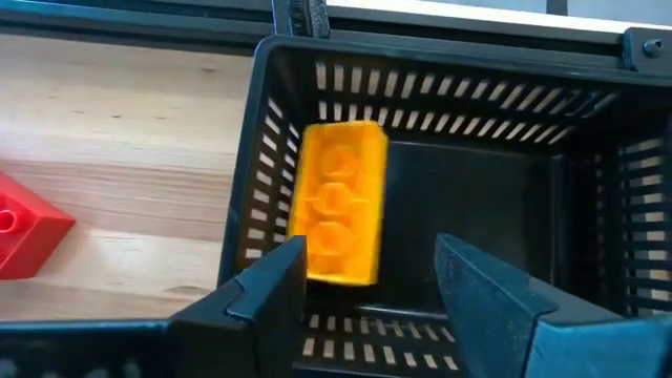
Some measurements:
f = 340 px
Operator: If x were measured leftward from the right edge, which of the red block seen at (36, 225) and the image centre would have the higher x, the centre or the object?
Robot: the object
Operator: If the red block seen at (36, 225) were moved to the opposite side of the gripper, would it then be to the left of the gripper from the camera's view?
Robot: no
